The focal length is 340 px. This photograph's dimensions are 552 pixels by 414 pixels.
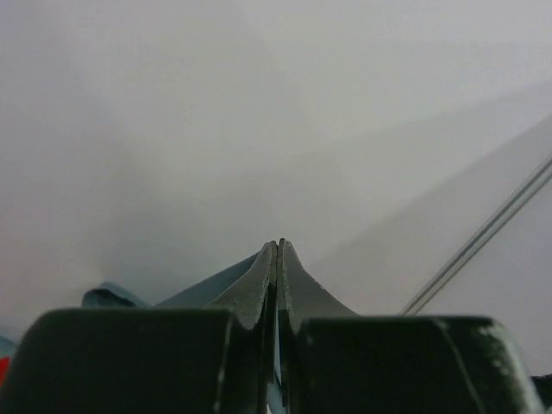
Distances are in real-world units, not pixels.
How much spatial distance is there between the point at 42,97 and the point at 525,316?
38.03 inches

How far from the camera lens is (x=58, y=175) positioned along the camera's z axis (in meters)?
0.41

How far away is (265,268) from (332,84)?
0.41 metres

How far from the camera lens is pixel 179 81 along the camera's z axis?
39.8cm

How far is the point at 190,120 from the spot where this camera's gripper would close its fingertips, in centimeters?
33.1

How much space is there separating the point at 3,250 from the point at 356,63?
1.777ft

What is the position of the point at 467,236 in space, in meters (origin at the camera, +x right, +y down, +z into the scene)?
(0.471, 0.072, 0.848)

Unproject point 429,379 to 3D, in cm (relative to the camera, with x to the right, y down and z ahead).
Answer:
(1.3, 1.5, 2.9)

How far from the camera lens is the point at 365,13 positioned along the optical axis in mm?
425

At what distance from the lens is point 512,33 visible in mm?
519

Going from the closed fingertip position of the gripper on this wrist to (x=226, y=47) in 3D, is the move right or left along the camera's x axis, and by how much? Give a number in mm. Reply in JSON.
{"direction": "left", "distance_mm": 62}

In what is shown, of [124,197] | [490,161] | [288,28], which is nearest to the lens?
[288,28]

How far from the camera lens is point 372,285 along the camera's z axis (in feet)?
2.72

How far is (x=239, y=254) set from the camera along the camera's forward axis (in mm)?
597

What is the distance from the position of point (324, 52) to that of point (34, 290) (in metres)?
0.54

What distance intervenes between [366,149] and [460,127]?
19.1 centimetres

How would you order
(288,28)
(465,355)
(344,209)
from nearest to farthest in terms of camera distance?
(465,355) < (288,28) < (344,209)

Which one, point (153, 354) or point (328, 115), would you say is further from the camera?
point (328, 115)

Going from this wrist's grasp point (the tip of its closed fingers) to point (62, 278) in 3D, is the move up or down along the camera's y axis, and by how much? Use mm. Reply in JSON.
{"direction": "down", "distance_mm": 86}

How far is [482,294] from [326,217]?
50.4 cm

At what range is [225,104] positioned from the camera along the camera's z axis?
435 millimetres

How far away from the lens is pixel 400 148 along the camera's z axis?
0.59 metres

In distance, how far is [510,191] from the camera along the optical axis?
0.79 m

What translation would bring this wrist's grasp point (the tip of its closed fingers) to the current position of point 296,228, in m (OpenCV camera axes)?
(0.030, 0.019, 0.470)

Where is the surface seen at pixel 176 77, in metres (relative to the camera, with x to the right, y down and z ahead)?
(-0.123, -0.154, 0.395)

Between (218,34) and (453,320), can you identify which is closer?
(453,320)

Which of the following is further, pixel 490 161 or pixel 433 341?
pixel 490 161
